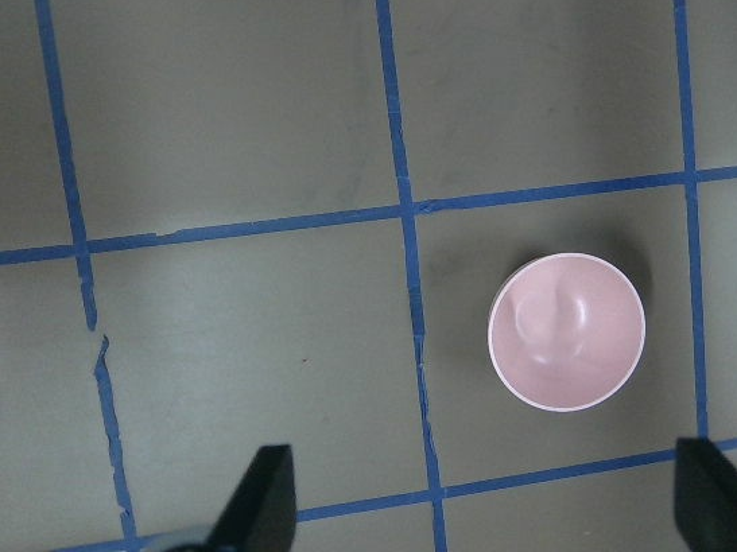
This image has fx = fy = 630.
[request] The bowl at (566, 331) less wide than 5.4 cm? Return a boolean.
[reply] False
